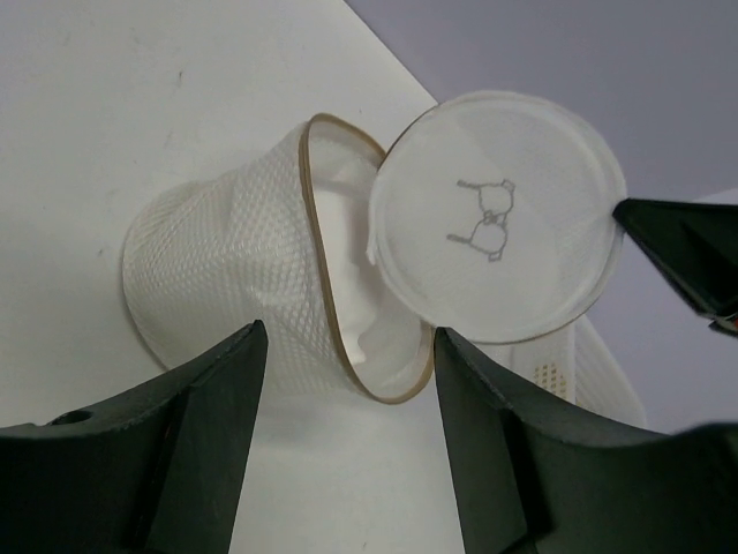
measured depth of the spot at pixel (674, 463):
4 cm
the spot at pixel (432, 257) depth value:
30 cm
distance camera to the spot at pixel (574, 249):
29 cm
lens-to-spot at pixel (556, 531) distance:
6 cm
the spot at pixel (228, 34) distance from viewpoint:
40 cm
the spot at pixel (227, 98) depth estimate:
38 cm
